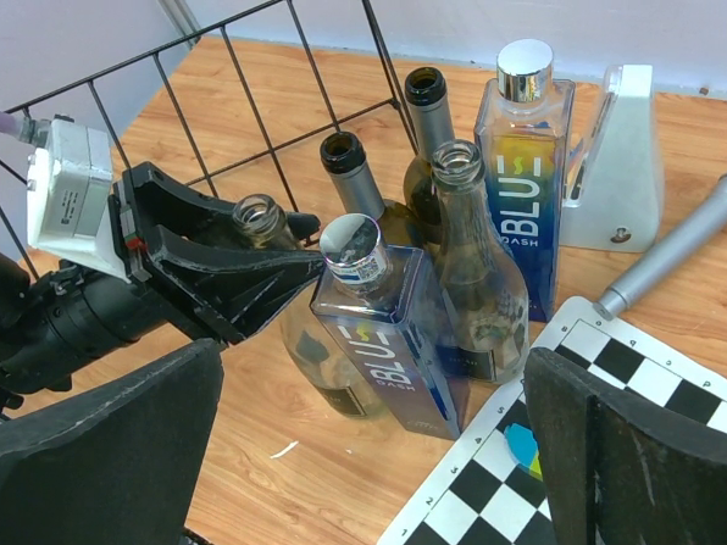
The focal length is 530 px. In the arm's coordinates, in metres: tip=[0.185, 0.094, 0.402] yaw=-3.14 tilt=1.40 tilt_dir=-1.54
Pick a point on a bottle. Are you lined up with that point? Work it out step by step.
Bottle: at (376, 305)
Spot straight below the gripper: (475, 516)
Gap right in the picture ≈ -0.030 m
Gap up in the picture ≈ 0.083 m
Picture right, in the arm's axes = (cos(yaw), sin(yaw)) = (cos(-3.14), sin(-3.14)) = (-1.000, -0.002)
Picture up, in the arm's axes = (-sin(yaw), cos(yaw)) = (0.002, -1.000)
Move = gap right × picture right + gap up × picture up = -0.030 × (-1.000, -0.002) + 0.083 × (0.002, -1.000) = (0.030, -0.083) m
New position = tip + move = (0.185, 0.094) + (0.030, -0.083) = (0.215, 0.011) m
Length of the move = √(0.030² + (-0.083)²) = 0.088 m
Lined up (within 0.02 m)? 0.088 ≥ 0.02, so no
